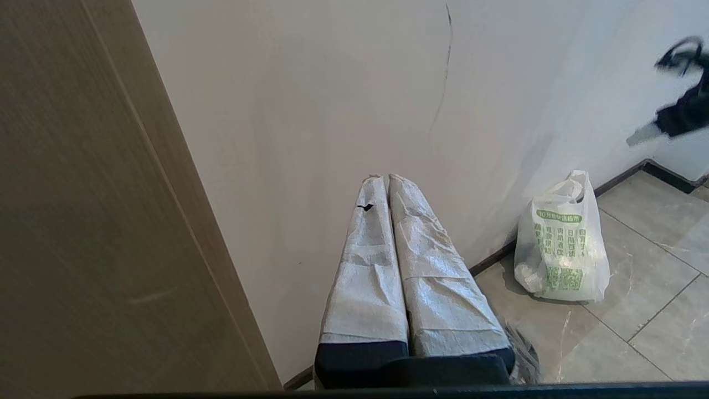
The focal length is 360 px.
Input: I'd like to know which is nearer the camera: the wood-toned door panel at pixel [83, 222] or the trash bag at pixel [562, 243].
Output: wood-toned door panel
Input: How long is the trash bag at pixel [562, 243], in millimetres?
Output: 331
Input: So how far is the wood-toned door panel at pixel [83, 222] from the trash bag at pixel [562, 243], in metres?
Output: 1.057
